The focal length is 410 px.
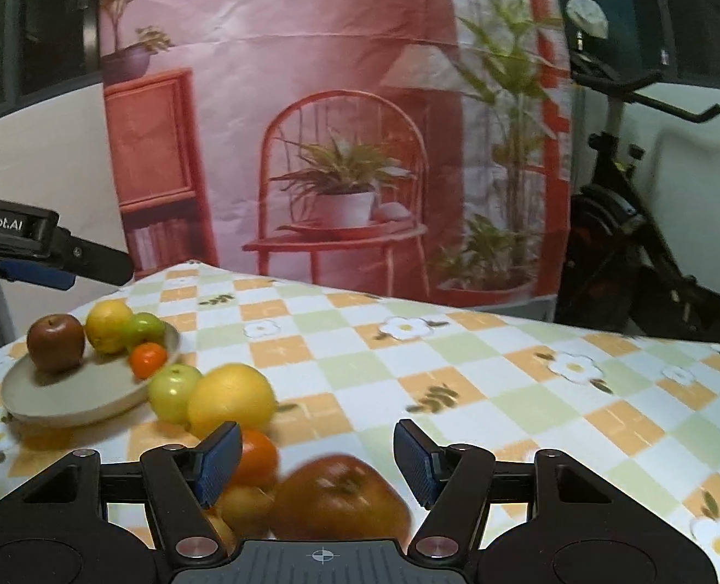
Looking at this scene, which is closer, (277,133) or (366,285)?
(277,133)

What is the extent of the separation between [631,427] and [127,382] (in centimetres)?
43.3

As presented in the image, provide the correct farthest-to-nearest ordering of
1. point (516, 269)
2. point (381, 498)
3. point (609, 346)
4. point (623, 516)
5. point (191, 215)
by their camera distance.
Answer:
point (516, 269) → point (191, 215) → point (609, 346) → point (381, 498) → point (623, 516)

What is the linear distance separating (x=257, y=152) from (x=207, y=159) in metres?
0.11

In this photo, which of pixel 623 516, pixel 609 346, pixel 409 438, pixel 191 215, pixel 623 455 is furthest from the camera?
pixel 191 215

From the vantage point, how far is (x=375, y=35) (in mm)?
839

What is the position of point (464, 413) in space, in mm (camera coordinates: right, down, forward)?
(80, 89, 291)

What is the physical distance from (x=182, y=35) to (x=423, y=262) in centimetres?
82.4

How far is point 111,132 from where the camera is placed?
73.7 cm

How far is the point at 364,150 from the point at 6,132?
1.11 metres

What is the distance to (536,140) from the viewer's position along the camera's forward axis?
1.05 metres

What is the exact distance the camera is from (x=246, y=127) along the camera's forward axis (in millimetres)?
835

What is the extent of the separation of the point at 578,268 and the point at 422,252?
1.941 ft

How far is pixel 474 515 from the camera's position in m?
0.06

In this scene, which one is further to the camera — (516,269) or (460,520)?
(516,269)

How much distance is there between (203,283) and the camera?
591 millimetres

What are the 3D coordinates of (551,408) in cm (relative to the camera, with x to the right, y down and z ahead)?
(15.3, 8.7, 28.7)

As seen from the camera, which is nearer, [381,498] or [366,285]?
[381,498]

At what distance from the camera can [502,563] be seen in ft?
0.15

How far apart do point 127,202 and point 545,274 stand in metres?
1.19

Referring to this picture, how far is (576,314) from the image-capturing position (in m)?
1.27

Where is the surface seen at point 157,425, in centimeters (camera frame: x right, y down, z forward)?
(-15.7, 10.2, 27.8)

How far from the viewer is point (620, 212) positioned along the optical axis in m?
1.03
